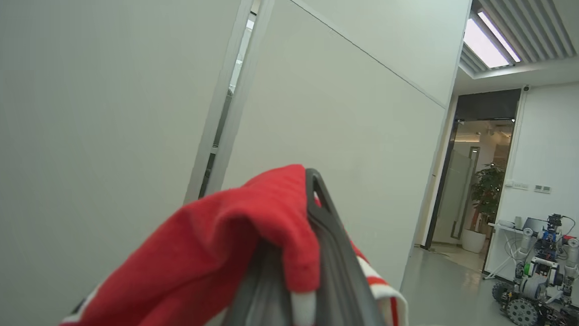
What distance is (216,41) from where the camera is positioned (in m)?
0.64

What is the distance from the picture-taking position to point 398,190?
1086 millimetres

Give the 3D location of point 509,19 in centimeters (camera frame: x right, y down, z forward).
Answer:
(224.2, -146.5, 232.2)

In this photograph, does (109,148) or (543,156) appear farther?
(543,156)

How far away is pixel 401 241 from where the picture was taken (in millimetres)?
1142

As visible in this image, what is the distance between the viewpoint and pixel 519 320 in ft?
5.92

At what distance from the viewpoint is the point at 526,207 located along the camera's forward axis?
2787mm

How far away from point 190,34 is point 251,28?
0.18 meters

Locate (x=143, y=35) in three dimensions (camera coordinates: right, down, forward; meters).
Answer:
(-0.329, -0.286, 0.548)

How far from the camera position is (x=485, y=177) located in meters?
3.87

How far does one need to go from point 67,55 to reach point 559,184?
4125mm

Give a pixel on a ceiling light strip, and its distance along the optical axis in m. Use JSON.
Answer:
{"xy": [488, 44], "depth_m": 2.778}

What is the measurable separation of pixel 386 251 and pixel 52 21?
128.9cm

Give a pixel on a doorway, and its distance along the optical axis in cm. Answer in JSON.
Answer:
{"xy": [477, 175], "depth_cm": 398.9}

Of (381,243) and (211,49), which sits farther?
(381,243)

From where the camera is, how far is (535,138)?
291.4 centimetres

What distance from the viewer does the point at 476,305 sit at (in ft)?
6.87

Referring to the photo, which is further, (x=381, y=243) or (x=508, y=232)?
(x=508, y=232)

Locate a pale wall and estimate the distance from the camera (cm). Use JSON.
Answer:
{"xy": [72, 99], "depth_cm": 50.6}

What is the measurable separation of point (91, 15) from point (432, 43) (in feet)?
4.32
